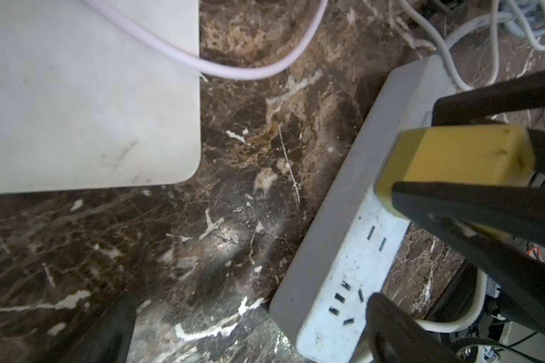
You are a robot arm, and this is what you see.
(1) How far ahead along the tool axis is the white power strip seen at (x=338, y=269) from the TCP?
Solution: about 0.021 m
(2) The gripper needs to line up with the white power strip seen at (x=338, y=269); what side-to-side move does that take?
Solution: right by 0.045 m
